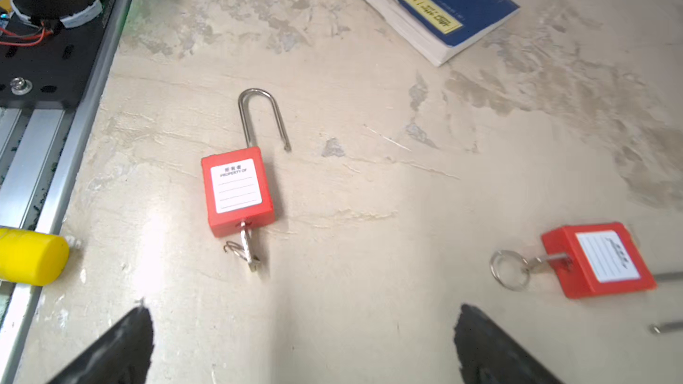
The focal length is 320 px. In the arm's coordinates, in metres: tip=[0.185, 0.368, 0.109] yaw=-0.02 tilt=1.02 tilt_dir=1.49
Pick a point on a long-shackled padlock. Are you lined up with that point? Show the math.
Long-shackled padlock: at (239, 200)
Going straight down, the gripper lands at: (284, 343)
Error right in the picture ≈ -0.030 m
Error up in the picture ≈ 0.069 m
Picture right, in the arm's axes = (cos(yaw), sin(yaw)) = (cos(-0.02), sin(-0.02)) = (1.000, -0.020)
Picture up, in the arm's axes = (-sin(yaw), cos(yaw)) = (0.020, 1.000)
Move = error right × picture right + error up × picture up = -0.030 × (1.000, -0.020) + 0.069 × (0.020, 1.000) = (-0.029, 0.070) m
Target = tip + move = (0.185, 0.368) + (-0.029, 0.070) = (0.156, 0.438) m
Length of the move = √((-0.029)² + 0.070²) = 0.076 m
Lined up (within 0.02 m)? 0.076 ≥ 0.02, so no
